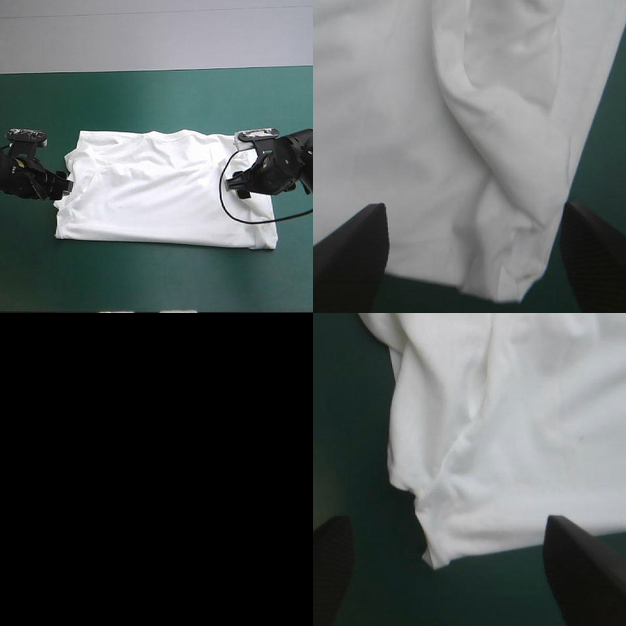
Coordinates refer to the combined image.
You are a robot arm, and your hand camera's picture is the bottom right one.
Is the T-shirt at (535, 431) still farther away than 8.1 cm along the line the tool tip is pointing? (yes/no)

yes

How far across, left or right, is the T-shirt at (535, 431) from the jaws (centimetres)? Roughly is fine.

right by 7 cm

